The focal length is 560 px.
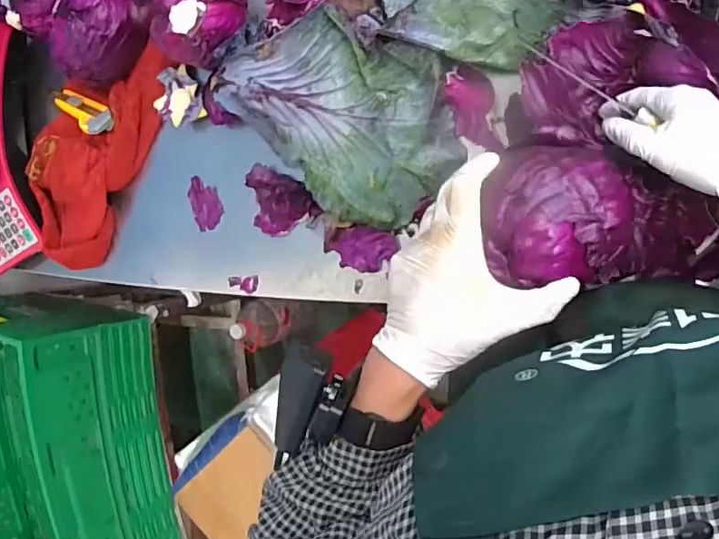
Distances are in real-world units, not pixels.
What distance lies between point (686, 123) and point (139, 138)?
53.1 cm

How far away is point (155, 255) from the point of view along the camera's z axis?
592 mm

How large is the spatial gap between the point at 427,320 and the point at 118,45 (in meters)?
0.429

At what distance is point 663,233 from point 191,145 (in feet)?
1.532

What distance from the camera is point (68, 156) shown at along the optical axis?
1.851 feet

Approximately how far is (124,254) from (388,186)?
33.6 centimetres

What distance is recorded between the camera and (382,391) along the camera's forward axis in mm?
344

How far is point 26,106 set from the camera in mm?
639

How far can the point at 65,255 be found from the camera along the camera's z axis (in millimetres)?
626

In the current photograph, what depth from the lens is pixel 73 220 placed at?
598 mm

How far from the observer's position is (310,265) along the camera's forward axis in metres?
0.523

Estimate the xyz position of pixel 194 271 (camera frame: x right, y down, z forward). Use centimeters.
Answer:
(-17.7, 0.6, 57.5)

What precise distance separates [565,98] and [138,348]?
84.9 cm

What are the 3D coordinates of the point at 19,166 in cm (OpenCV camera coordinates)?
(-45.3, -11.0, 62.2)

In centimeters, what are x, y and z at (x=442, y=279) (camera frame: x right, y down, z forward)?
(5.1, 0.6, 34.1)

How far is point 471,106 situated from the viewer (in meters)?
0.456

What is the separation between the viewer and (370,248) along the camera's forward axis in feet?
1.627
